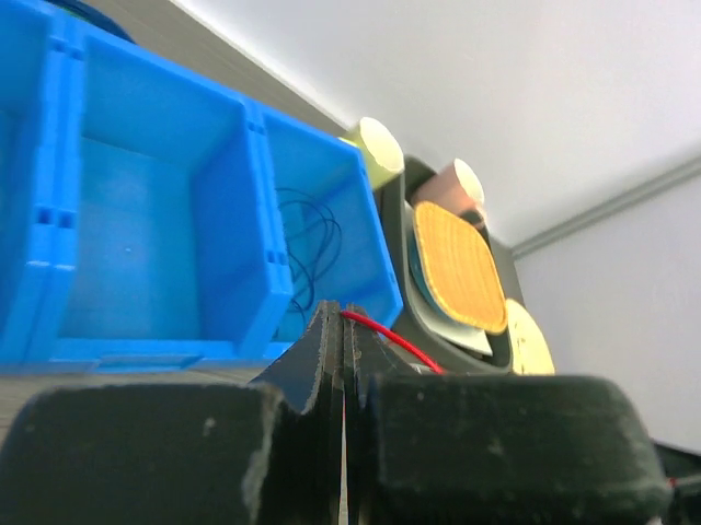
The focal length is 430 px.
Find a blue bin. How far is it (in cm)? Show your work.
Position in the image: (169, 279)
Edge pixels: (153, 369), (192, 73)
Apparent span = √((192 - 153)² + (369 - 73)²) = 299 px
Physical span ≈ 24.5 cm
Distance = focal length · physical span / apparent span = 430 · 24.5 / 299 = 35.2 cm
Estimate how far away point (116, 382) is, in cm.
32.5
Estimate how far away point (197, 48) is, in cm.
56.1
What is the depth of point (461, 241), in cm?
70.4
